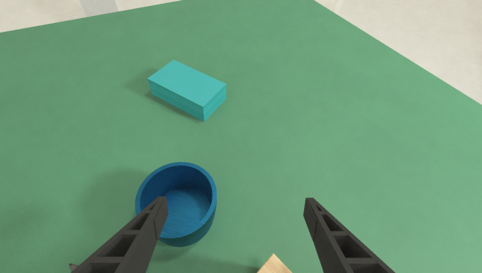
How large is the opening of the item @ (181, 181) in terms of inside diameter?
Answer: Approximately 5 centimetres
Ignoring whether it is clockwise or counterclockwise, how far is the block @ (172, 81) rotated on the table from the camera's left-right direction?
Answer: Approximately 31°
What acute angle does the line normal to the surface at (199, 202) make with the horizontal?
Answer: Approximately 90°
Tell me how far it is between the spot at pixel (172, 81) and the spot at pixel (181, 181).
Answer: Approximately 13 centimetres
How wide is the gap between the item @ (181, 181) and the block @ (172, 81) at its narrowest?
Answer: Approximately 8 centimetres
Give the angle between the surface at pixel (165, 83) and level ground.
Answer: Approximately 1°
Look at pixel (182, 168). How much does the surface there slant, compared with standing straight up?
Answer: Approximately 2°
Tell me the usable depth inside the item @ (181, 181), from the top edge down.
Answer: Approximately 3 centimetres
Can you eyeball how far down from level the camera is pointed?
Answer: Approximately 53°
